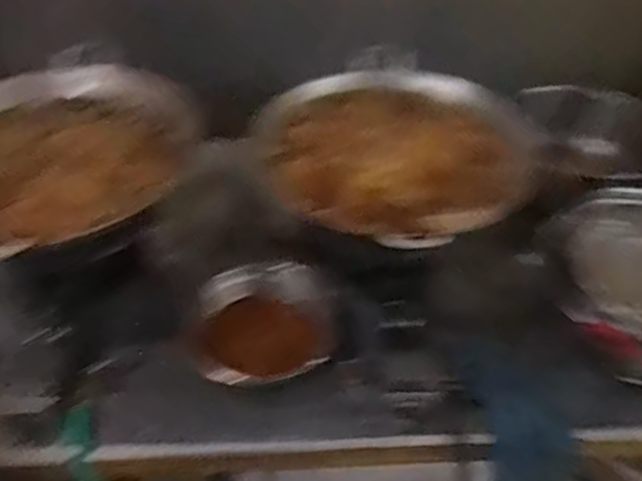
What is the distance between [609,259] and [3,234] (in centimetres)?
103.6

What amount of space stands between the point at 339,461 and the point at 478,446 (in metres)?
0.213

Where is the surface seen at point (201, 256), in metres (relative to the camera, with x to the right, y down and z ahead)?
(-0.228, 0.031, 1.194)

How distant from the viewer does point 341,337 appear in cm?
103.8

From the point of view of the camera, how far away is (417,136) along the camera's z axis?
1099 millimetres

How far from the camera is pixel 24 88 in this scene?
1.151 meters

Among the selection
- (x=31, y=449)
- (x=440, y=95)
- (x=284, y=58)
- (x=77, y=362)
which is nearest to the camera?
(x=31, y=449)

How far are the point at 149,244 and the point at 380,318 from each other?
1.407 ft

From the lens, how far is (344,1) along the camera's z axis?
1.239 metres

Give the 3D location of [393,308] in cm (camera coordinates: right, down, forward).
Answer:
(12.4, 11.6, 106.5)

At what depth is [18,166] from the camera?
108.2cm

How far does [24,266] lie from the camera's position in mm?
1053

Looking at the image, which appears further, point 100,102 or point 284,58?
point 284,58

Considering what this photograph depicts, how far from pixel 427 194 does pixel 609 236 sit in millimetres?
377

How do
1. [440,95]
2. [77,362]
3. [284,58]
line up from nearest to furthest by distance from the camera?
[77,362]
[440,95]
[284,58]

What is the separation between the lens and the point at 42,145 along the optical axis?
106.9cm

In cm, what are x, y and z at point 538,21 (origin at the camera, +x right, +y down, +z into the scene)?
(48.8, -49.2, 140.2)

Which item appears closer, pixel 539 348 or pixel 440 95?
pixel 539 348

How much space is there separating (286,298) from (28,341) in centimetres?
42.7

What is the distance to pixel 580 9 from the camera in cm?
139.7

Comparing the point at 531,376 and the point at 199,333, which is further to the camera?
the point at 199,333

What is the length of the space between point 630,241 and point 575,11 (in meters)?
0.593

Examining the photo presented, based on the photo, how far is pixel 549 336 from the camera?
3.245 ft
